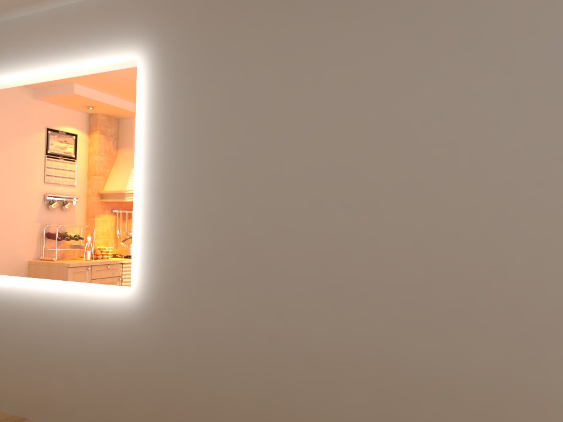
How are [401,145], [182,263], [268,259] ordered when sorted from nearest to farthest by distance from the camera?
1. [401,145]
2. [268,259]
3. [182,263]

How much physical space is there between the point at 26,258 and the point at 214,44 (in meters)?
3.67

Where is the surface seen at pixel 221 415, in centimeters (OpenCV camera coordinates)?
(-31, 107, 254)

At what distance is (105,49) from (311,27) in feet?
4.50

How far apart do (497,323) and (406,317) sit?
370 mm

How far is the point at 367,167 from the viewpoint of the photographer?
7.38 feet

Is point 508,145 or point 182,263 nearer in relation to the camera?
point 508,145

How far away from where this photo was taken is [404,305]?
215 cm

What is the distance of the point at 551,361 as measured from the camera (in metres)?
1.90

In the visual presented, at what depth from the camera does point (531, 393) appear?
1924 millimetres

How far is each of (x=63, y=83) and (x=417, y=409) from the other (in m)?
4.53

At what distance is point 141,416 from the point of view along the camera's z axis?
2769mm

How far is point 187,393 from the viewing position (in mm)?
2638

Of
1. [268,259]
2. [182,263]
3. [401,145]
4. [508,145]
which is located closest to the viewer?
[508,145]

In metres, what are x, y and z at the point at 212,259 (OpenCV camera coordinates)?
(-0.37, 0.26, 2.60)

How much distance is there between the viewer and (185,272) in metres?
2.68

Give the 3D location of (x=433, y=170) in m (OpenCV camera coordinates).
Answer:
(0.66, -0.18, 2.12)

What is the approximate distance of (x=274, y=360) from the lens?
7.93ft

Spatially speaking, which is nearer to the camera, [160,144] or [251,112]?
[251,112]

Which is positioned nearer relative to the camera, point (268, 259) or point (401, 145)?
point (401, 145)

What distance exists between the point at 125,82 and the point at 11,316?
2.57m

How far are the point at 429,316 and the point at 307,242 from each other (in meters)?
0.65

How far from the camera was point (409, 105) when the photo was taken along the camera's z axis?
7.14 ft
